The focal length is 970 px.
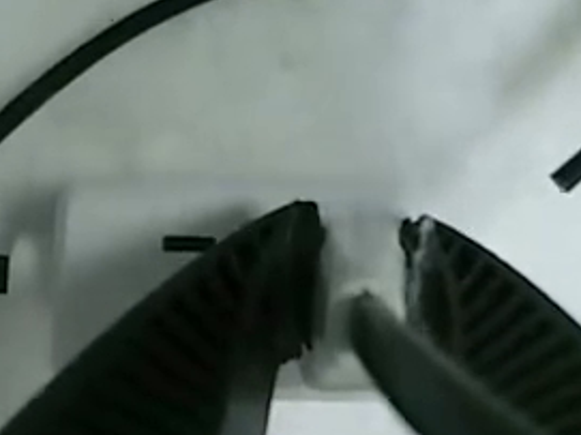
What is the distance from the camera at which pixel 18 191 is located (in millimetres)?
139

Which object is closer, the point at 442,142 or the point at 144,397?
the point at 144,397

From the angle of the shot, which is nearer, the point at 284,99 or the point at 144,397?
the point at 144,397

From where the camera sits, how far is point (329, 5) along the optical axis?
0.133 metres

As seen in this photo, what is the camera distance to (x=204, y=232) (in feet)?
0.449

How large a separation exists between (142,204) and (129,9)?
0.027 meters

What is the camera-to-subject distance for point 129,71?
0.443 ft

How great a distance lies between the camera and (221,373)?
4.06 inches

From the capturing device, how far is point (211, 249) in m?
0.123

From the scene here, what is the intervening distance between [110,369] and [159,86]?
0.045m

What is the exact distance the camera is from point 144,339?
10.8 centimetres

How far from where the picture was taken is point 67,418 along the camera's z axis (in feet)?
0.319

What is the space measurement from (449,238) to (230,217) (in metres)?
0.031

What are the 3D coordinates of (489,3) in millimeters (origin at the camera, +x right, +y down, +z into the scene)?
(28, -30, 132)

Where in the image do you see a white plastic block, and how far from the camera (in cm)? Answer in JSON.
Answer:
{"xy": [133, 241], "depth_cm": 13.7}

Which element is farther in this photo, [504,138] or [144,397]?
[504,138]

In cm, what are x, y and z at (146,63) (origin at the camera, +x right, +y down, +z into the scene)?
(-2.0, -2.1, 13.5)

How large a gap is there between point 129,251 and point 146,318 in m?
0.027
